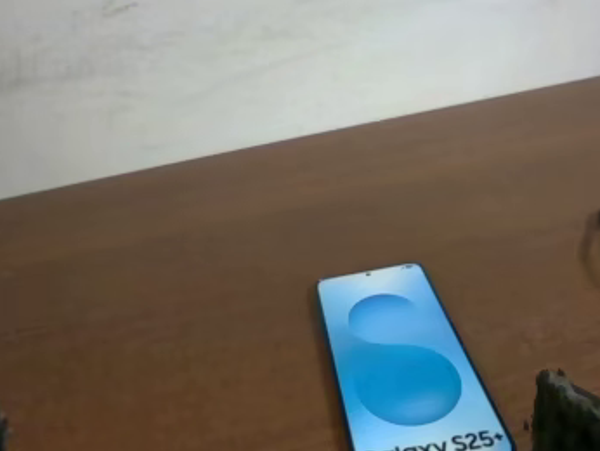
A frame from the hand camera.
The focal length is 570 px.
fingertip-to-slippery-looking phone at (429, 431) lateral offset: Right: 8cm.
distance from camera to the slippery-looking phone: 28cm.
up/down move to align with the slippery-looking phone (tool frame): Down: 15cm.
